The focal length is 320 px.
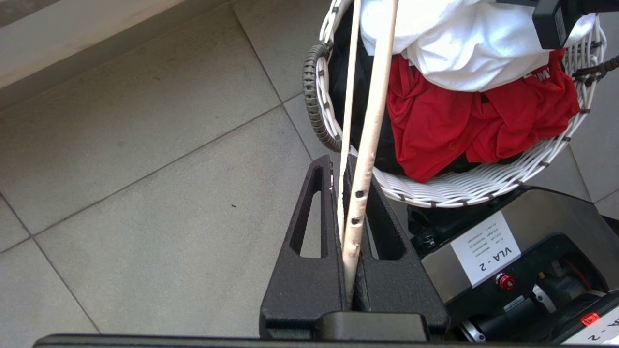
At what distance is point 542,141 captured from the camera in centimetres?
42.5

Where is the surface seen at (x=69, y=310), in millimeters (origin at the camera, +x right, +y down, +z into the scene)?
(-517, 287, 686)

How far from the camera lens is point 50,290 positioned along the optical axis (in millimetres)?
674

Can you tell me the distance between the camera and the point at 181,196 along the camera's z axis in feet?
2.250

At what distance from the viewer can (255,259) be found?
0.722 metres

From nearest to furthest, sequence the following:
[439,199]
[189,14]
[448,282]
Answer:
1. [439,199]
2. [448,282]
3. [189,14]

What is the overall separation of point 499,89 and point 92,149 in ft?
2.386

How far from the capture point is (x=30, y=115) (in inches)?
24.47

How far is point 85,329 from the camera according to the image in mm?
685

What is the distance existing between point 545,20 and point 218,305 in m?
0.744

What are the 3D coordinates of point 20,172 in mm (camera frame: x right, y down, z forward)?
(-577, -11, 636)

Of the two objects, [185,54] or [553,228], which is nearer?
[553,228]

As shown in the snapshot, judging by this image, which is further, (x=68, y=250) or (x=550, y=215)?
(x=68, y=250)

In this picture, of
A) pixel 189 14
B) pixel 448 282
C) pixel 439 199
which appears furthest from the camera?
pixel 189 14

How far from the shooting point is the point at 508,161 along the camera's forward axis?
44.3cm

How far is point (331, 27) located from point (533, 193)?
0.421 m

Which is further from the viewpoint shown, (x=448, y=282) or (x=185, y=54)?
(x=185, y=54)

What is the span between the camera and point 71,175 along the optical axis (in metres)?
0.651

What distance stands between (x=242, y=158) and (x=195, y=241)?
21.1cm

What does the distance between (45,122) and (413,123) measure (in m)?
0.694

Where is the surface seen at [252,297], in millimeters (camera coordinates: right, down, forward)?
(-128, 277, 732)

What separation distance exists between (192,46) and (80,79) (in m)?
0.227

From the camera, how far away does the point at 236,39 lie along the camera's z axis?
66.3 centimetres
